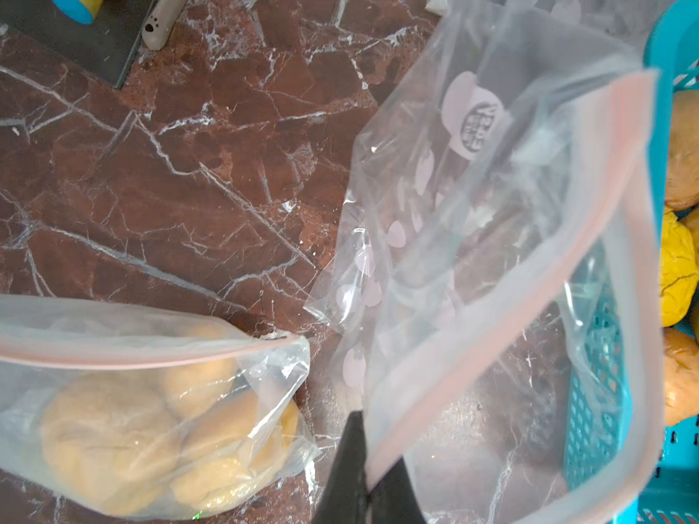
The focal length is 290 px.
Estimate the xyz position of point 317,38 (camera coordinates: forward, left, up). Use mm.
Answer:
(258, 27, 183)

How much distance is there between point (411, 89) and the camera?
24.8 cm

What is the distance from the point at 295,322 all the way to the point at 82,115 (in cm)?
27.4

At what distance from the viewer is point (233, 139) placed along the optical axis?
0.27 m

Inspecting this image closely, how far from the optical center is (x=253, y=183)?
0.27 metres

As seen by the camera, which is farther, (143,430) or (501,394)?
(501,394)

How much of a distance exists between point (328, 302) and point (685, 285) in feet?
0.85

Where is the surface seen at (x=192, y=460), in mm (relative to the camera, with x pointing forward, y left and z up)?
(180, 92, -109)

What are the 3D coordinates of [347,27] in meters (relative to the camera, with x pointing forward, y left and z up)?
(0.254, 0.001, 0.190)

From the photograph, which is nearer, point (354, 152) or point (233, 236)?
point (354, 152)

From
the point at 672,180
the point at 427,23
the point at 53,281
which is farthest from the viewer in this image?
the point at 53,281

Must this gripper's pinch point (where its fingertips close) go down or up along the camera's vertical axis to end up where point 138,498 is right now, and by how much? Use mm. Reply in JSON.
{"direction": "down", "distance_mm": 86}

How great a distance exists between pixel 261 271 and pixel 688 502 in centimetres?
40.6

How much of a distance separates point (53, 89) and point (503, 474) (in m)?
0.54

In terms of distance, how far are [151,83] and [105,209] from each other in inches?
4.71

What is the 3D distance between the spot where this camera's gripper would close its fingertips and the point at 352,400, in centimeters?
18.8

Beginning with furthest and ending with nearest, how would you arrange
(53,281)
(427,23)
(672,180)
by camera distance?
1. (53,281)
2. (427,23)
3. (672,180)

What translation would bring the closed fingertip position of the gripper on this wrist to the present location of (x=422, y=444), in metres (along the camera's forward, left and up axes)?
(0.168, -0.060, -0.105)

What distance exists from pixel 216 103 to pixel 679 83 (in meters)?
0.35

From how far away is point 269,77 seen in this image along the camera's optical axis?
0.27m

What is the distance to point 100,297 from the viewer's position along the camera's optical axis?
30.2 cm

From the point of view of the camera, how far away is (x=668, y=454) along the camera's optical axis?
230 mm

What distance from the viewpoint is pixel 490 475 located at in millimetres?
255

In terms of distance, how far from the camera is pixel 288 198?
26.9 cm

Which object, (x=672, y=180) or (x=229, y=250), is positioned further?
(x=229, y=250)

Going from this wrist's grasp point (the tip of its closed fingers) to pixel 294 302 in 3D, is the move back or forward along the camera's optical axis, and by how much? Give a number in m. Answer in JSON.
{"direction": "forward", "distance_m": 0.178}

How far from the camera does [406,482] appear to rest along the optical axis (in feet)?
0.22
